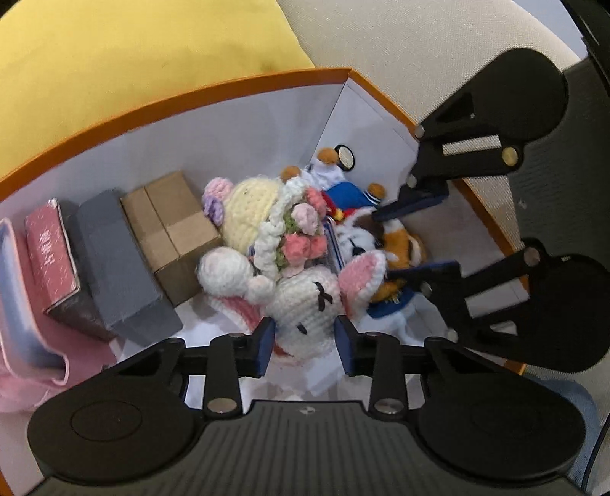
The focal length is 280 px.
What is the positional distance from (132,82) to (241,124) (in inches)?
4.36

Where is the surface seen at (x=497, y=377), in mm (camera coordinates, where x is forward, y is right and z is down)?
(61, 53, 34)

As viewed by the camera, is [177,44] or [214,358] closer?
[214,358]

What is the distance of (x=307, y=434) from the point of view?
52 mm

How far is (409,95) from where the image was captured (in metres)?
0.238

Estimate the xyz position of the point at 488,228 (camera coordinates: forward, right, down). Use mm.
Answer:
(159, 117, -18)

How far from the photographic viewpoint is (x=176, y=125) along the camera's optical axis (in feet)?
0.450

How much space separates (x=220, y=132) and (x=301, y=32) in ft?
0.733

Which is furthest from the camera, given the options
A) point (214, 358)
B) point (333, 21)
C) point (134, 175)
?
point (333, 21)

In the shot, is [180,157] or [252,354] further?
[180,157]

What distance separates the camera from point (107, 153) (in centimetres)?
11.3

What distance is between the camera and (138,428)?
4.5cm

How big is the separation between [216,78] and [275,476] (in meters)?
0.252

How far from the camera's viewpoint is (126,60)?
6.12 inches

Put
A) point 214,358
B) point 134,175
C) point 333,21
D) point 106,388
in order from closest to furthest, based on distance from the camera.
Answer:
1. point 106,388
2. point 214,358
3. point 134,175
4. point 333,21

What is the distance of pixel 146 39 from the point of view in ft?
0.522

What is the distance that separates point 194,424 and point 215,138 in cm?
16.7

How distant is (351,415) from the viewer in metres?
0.058

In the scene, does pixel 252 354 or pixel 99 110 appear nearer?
pixel 252 354

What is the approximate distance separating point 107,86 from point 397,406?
0.896 feet

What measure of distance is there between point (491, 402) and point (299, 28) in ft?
1.266

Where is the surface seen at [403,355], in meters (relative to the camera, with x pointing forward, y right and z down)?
(0.088, 0.032, 0.033)

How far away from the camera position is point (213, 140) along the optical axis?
16.7 centimetres
